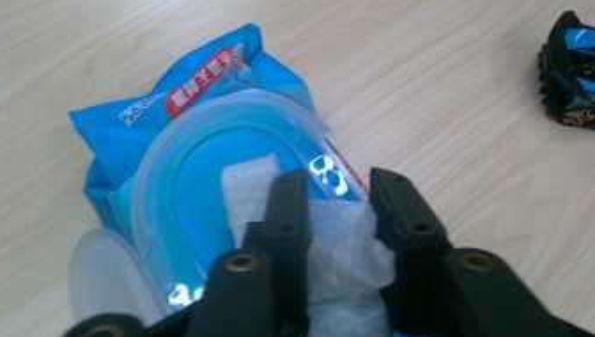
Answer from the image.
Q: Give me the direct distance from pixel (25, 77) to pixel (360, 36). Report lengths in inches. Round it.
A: 9 in
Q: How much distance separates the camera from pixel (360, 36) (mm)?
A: 273 mm
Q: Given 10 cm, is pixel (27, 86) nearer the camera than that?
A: no
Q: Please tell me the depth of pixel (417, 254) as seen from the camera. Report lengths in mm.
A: 73 mm
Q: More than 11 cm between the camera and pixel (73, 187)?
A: yes
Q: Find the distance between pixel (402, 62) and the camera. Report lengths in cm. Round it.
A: 27 cm
